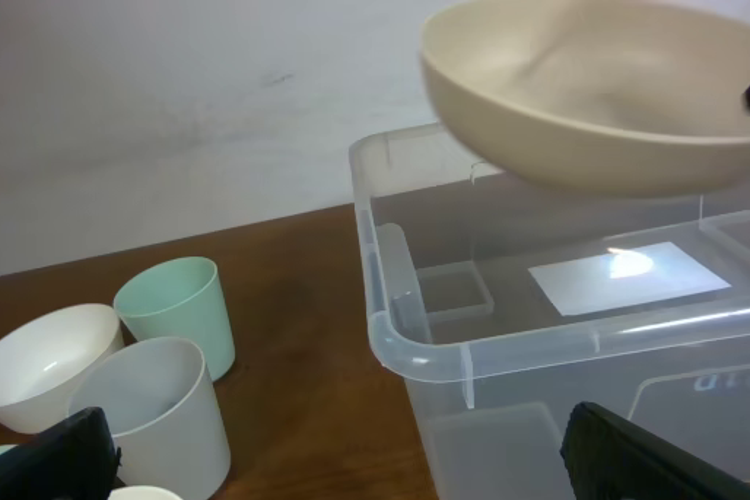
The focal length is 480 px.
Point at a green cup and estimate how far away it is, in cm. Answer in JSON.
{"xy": [169, 290], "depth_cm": 37.6}
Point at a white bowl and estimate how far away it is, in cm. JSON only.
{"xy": [24, 378], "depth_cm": 39.7}
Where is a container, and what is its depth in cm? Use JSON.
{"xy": [558, 298], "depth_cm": 37.4}
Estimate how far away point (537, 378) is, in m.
0.173
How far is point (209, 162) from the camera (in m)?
0.585
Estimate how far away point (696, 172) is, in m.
0.201
